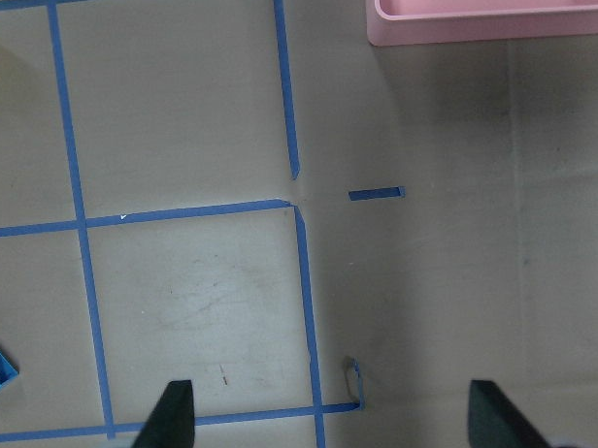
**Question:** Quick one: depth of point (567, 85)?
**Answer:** About 48 centimetres.

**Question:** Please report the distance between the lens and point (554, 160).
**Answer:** About 49 centimetres.

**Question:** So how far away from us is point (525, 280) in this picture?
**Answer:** About 50 centimetres.

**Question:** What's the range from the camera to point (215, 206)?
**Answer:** About 50 centimetres.

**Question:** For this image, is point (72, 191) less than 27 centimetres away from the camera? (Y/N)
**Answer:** N.

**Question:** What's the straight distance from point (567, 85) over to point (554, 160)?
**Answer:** About 8 centimetres.

